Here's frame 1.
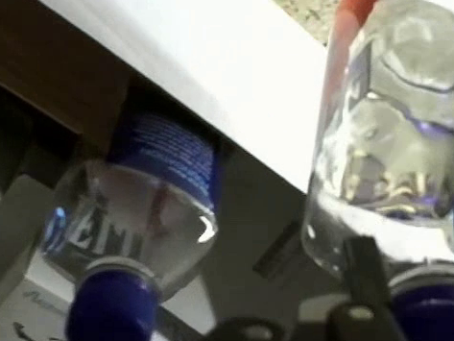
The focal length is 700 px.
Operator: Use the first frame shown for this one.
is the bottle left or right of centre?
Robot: left
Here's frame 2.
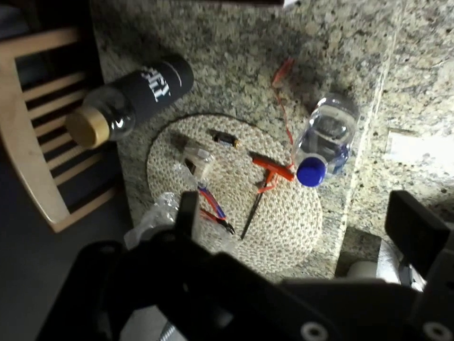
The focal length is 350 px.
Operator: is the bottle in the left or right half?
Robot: left
